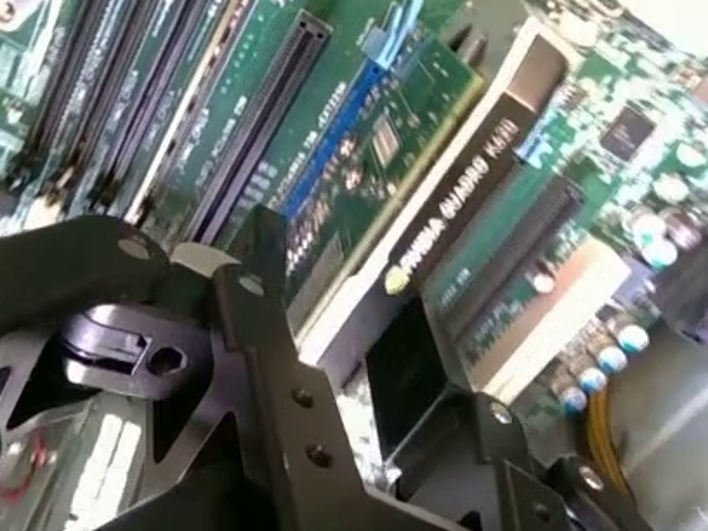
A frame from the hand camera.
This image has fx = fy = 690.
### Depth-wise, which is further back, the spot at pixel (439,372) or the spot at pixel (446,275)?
The spot at pixel (446,275)

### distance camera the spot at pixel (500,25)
13 centimetres

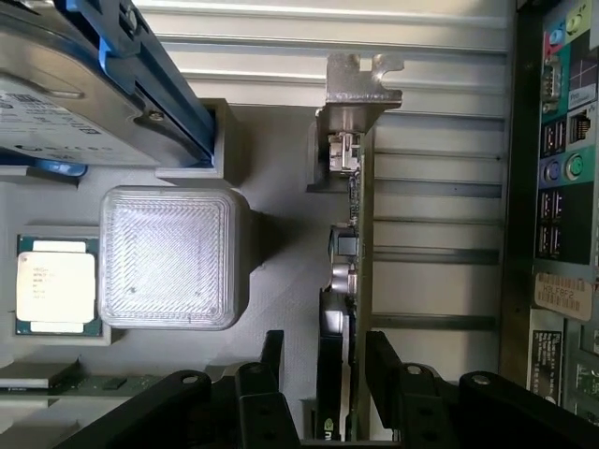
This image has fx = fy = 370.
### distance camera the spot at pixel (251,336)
21 centimetres

